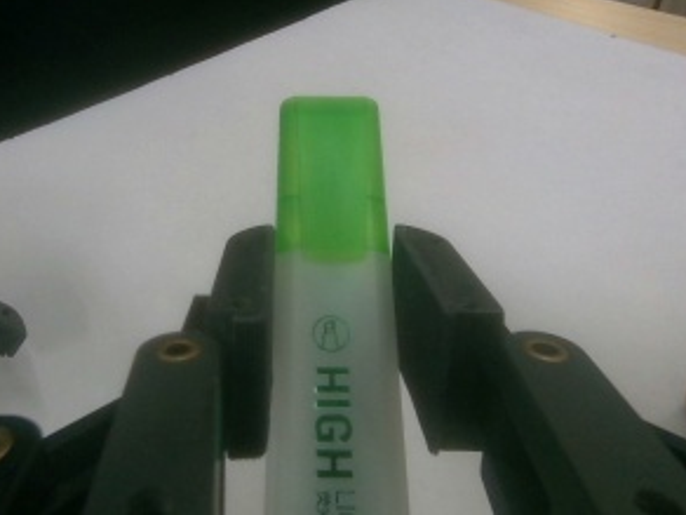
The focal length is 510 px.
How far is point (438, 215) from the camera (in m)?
0.24
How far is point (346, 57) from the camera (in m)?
0.36
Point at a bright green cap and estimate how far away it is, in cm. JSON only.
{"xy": [332, 191], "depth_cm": 9.0}
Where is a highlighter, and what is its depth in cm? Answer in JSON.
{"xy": [334, 469], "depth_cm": 7.2}
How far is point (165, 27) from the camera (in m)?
0.78
